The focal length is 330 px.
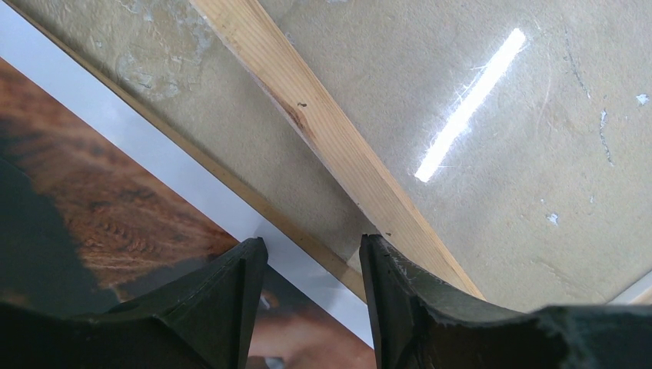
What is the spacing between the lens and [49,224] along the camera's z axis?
0.135 m

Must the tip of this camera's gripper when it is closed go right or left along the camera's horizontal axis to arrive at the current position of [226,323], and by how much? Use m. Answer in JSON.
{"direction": "left", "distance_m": 0.023}

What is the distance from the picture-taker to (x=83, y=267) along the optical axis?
0.464ft

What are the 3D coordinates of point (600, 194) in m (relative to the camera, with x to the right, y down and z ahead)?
(0.141, 0.004, 0.171)

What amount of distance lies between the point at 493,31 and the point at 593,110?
66mm

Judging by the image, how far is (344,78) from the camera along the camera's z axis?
14.0 centimetres

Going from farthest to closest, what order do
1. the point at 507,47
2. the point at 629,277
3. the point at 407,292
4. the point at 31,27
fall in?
the point at 629,277 → the point at 507,47 → the point at 31,27 → the point at 407,292

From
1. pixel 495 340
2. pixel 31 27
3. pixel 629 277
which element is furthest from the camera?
pixel 629 277

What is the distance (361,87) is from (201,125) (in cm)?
7.0

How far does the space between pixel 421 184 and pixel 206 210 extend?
0.322 ft

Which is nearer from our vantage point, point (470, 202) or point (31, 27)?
point (31, 27)

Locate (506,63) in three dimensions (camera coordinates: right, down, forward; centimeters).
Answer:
(7.9, -5.6, 14.7)

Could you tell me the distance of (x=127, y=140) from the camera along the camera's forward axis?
13.2 centimetres

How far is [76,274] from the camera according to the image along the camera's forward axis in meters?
0.142

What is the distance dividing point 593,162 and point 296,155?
14.9 cm

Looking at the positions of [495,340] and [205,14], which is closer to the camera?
[495,340]

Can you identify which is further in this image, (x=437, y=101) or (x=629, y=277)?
(x=629, y=277)

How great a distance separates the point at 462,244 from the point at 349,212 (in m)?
0.062

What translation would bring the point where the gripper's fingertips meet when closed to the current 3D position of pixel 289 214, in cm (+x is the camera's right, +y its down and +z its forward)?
(-1.1, -1.3, 0.3)

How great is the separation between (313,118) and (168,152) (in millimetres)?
60

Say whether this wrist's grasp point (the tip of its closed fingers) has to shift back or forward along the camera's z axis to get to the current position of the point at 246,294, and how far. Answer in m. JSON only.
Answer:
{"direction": "back", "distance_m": 0.030}

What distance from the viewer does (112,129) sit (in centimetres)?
13.0

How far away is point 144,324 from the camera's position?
0.180ft

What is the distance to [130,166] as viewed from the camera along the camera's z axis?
0.441 ft

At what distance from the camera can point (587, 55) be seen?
0.497ft

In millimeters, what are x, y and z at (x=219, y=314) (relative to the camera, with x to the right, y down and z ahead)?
(-31, 35, 91)

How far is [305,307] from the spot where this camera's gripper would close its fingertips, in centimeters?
3.6
